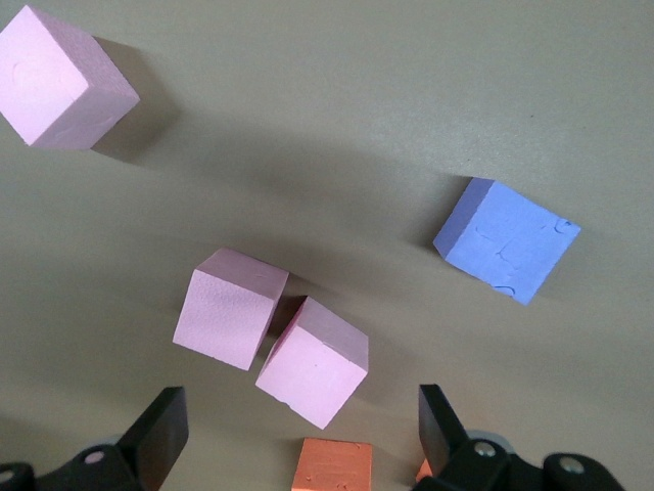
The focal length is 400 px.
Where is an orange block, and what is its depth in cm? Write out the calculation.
Pixel: (330, 465)
Endpoints: (298, 464), (371, 464)
Apparent size = 371 - 298 = 73 px
Physical size ≈ 6.2 cm
Depth = focal length * physical size / apparent size = 400 * 6.2 / 73 = 34.0 cm
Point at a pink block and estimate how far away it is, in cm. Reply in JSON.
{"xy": [235, 288], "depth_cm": 27.0}
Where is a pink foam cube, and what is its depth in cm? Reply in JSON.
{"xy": [317, 363], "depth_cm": 27.9}
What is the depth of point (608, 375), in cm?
32.0
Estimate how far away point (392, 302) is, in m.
0.325
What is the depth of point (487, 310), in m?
0.318
